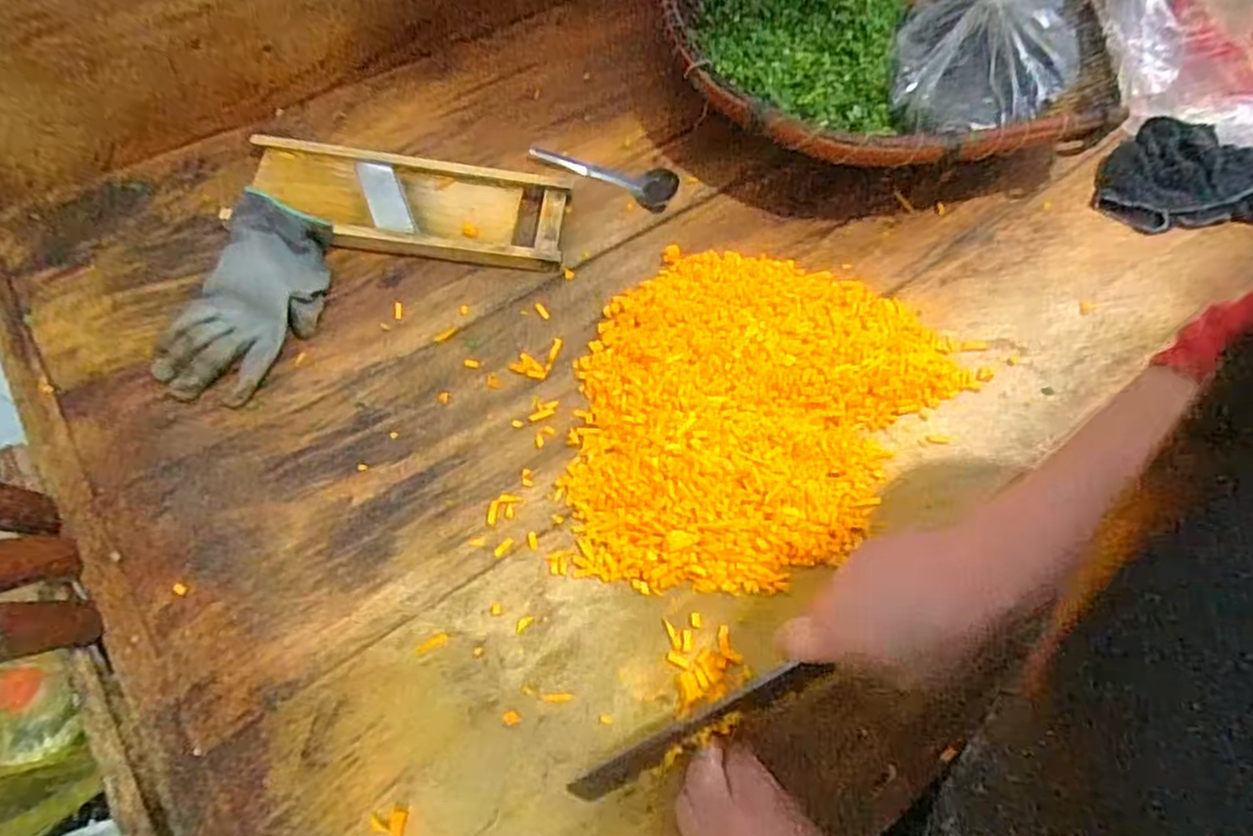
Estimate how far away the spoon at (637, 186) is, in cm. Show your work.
Opposite edges: (529, 156), (680, 182)
True size across the line of sight ≈ 15.7 cm
Size in the image = √((680 - 529)² + (182 - 156)²) = 153 px
Focal length ≈ 690 px
Distance = focal length · true size / size in the image = 690 · 15.7 / 153 = 70.8 cm
